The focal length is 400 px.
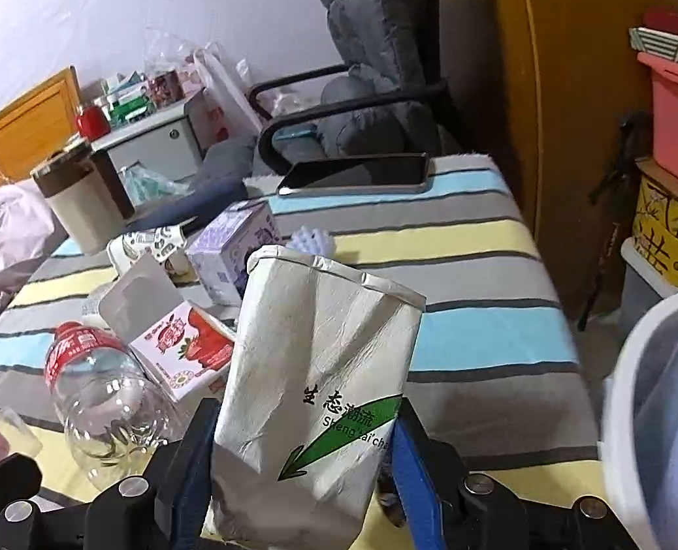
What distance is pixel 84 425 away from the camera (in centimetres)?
16.3

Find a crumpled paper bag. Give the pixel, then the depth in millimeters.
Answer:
(317, 387), 99 millimeters

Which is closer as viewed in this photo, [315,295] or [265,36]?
[315,295]

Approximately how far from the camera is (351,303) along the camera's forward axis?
10.3 cm

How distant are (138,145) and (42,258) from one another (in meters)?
0.348

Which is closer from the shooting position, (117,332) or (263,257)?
(263,257)

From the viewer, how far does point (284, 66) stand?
43.93 inches

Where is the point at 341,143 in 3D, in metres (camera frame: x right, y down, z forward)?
(0.006, -0.192, 0.563)

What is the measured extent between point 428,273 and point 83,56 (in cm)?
139.8

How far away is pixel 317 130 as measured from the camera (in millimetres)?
752

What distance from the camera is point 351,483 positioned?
9.6cm

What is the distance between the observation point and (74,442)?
160 mm

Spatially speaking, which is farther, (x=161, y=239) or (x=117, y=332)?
(x=161, y=239)

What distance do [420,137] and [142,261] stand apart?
0.452 m

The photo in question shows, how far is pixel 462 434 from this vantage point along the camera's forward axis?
0.566 feet

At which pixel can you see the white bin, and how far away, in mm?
[630, 374], 165 mm

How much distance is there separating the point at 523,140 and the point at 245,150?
0.518 metres

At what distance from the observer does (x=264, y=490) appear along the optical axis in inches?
3.65

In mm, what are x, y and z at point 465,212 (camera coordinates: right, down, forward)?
(108, -54, 329)
